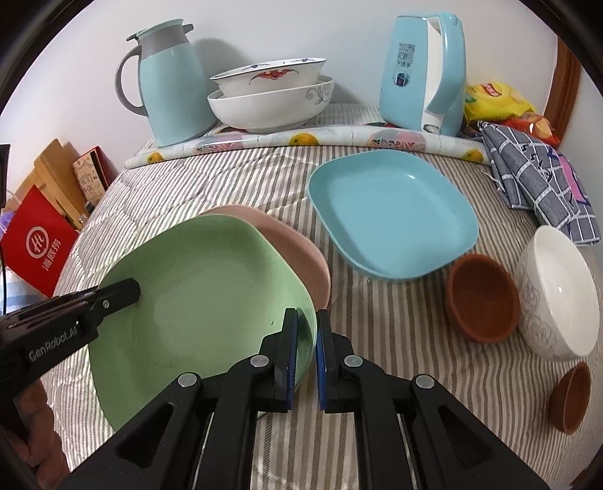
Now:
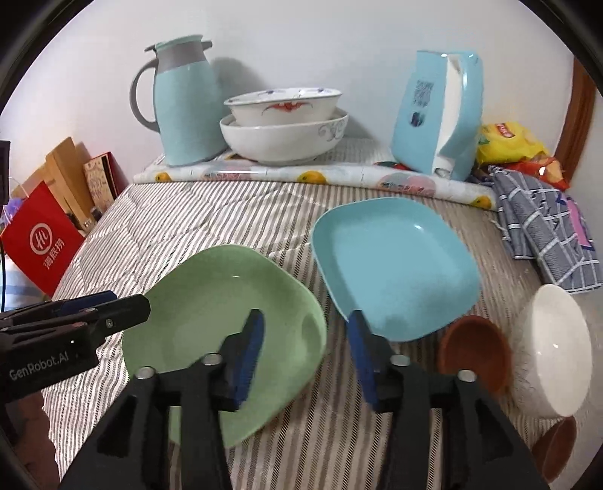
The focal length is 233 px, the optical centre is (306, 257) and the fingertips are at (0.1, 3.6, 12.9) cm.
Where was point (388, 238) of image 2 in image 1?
[383, 188]
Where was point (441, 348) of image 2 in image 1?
[448, 284]
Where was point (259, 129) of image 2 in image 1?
[247, 97]
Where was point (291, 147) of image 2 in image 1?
[280, 113]
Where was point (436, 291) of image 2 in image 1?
[435, 237]
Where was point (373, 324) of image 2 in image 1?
[377, 266]
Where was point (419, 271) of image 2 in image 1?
[417, 217]
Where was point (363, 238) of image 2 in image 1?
[359, 189]
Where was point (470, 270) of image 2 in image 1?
[467, 216]
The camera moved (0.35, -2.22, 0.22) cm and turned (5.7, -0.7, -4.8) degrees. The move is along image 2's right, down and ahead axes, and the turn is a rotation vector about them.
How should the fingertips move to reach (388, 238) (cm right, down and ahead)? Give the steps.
Match in image 1: (383, 188)
Lens distortion: too large to triangulate
Depth by eye ~ 22.4 cm
Right of the camera ~ 8.3 cm
Down from the camera ~ -1.9 cm
Offset = (right, down, depth) - fingertips = (8.3, -1.9, 22.4) - (0.1, 3.6, 12.9) = (8.2, -5.5, 9.5) cm
Would closing now pinch that exact spot? no
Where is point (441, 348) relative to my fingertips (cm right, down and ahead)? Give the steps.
Match in image 1: (448, 284)
Lens distortion: too large to triangulate
Depth by eye ~ 13.3 cm
Right of the camera ~ 9.4 cm
Down from the camera ~ 6.4 cm
Offset = (right, down, depth) - fingertips = (9.4, 6.4, 13.3) - (0.1, 3.6, 12.9) = (9.3, 2.8, 0.4) cm
Would closing now pinch that exact spot? no
